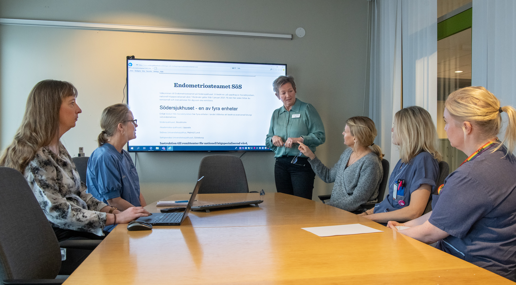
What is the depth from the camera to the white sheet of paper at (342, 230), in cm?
131.5
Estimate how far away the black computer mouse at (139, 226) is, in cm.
132.7
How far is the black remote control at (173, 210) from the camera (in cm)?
177.9
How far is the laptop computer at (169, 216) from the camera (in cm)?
150.3
